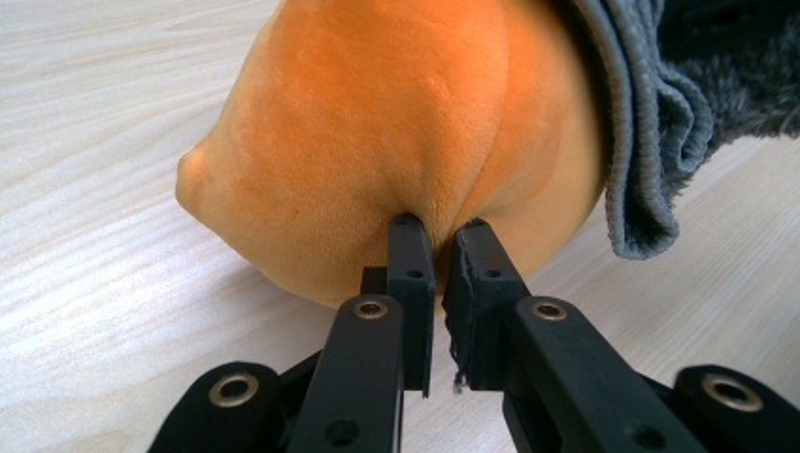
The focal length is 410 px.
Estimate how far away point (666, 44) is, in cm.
11.8
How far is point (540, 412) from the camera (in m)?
0.068
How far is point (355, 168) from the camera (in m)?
0.099
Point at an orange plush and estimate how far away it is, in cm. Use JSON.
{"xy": [410, 108], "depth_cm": 10.6}
